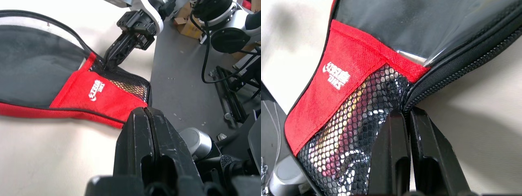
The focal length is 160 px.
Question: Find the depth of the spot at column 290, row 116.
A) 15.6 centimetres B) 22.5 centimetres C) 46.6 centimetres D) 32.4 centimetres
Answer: A

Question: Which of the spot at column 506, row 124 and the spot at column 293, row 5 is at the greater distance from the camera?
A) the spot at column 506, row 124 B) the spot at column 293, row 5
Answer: B

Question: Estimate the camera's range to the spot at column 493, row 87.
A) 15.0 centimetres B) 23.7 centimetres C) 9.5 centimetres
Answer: C

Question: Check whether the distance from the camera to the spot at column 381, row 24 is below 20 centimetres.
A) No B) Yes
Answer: B

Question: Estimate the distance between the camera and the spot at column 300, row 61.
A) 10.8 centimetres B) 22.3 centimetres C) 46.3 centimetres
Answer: B

